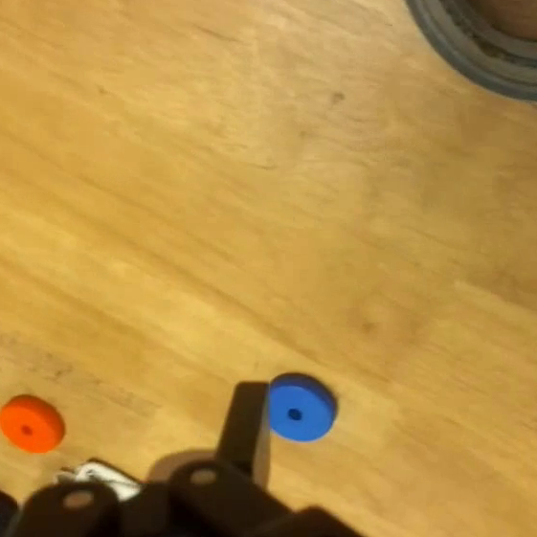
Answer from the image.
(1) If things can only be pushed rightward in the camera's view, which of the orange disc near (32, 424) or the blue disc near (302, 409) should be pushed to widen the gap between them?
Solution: the blue disc
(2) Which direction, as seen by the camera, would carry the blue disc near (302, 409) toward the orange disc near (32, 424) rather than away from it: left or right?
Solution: left
